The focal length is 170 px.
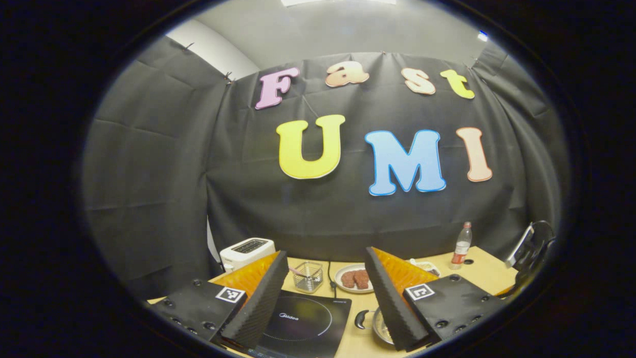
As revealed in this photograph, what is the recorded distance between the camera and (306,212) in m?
0.75

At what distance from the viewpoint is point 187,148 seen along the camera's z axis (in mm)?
739

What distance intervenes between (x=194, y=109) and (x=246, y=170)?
0.66m

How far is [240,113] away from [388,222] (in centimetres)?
112.4

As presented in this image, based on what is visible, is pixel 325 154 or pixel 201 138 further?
pixel 201 138

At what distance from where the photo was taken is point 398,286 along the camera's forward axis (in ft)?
0.24

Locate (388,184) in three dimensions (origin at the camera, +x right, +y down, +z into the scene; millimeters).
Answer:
(308, 27, 666)

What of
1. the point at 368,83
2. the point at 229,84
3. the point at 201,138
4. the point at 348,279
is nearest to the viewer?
the point at 348,279

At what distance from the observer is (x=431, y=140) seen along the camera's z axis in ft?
2.05

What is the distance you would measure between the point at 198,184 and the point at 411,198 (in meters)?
1.15

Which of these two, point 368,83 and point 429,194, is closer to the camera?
point 429,194

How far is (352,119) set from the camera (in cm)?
73.6

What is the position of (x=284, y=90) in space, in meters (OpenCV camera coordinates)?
(-0.214, -0.623, 0.869)

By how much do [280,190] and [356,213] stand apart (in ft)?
1.25

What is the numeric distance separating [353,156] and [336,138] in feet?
0.41

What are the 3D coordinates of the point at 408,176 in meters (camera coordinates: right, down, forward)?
(0.397, -0.011, 0.645)

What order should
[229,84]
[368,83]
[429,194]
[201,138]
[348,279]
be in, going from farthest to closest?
[229,84], [201,138], [368,83], [429,194], [348,279]

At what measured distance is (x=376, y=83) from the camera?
71.9 cm

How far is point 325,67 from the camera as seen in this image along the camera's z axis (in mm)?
826

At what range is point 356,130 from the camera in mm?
726

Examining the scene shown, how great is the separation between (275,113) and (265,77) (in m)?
0.45

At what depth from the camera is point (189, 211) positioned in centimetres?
70.6

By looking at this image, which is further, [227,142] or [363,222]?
[227,142]
